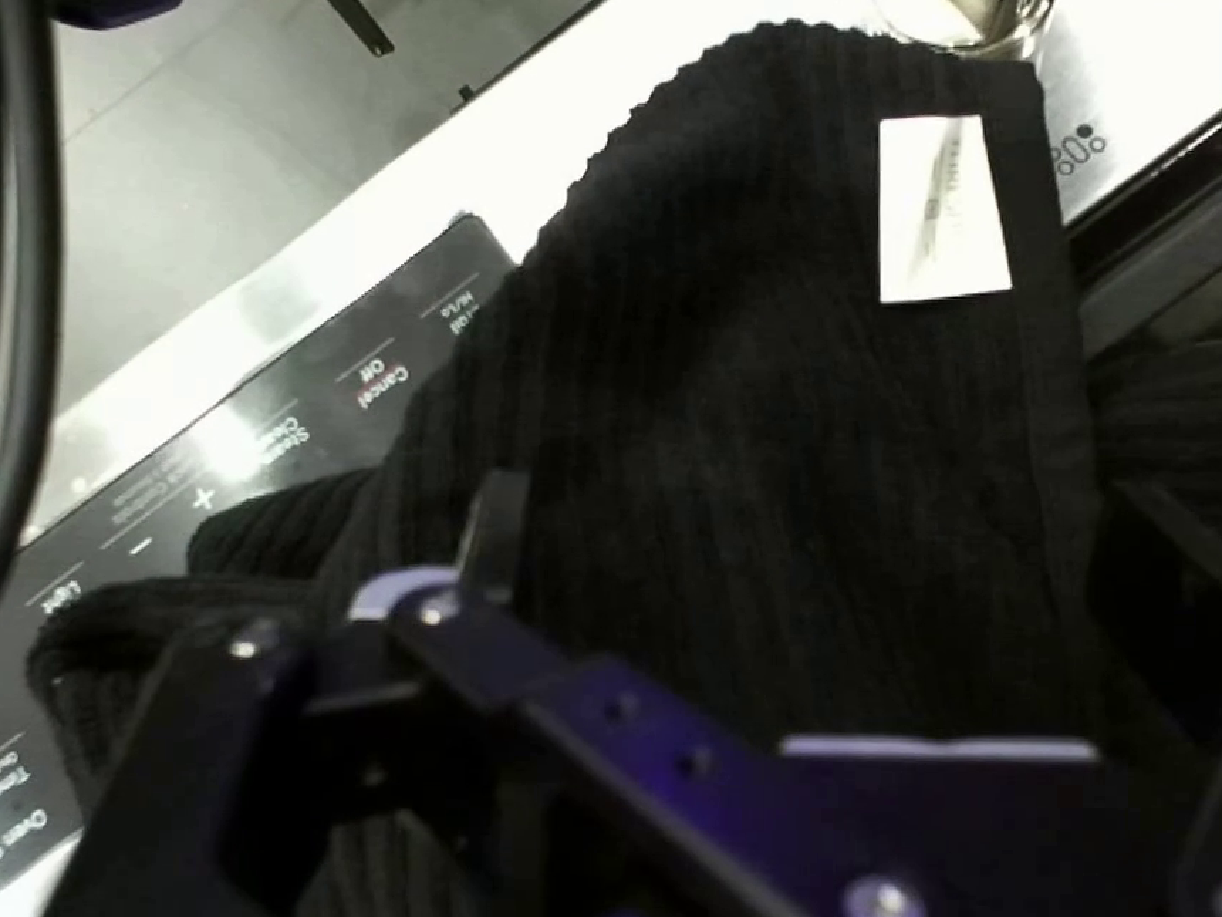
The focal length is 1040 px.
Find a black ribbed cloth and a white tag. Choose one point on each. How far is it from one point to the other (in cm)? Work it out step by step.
Black ribbed cloth: at (802, 449), depth ~ 19.5 cm
White tag: at (941, 212), depth ~ 22.6 cm
Gap in the image plane ~ 6.1 cm
Depth gap = 22.6 - 19.5 = 3.1 cm
Distance = sqrt(gap in the image plane**2 + depth gap**2) = sqrt(6.1**2 + 3.1**2) = 6.8 cm
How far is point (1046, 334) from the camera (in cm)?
22.1
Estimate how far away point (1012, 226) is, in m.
0.226
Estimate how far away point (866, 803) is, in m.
0.084
